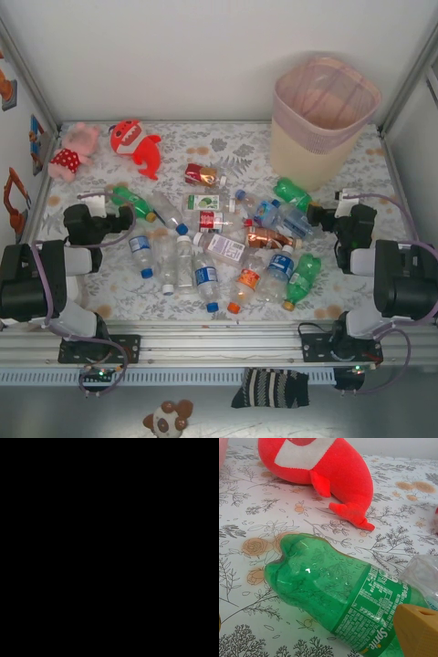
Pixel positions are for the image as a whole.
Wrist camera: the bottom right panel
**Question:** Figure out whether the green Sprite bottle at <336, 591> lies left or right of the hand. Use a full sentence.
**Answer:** The green Sprite bottle at <336, 591> is positioned to the gripper's right.

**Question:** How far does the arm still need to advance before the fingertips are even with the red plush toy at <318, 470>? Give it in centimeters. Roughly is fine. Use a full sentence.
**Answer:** The axial distance from the jaws to the red plush toy at <318, 470> is 20 cm.

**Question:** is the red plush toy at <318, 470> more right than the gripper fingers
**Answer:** yep

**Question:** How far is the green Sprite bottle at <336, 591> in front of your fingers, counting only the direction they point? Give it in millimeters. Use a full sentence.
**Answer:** In the pointing direction, the distance still to close between the jaws and the green Sprite bottle at <336, 591> is 26 mm.

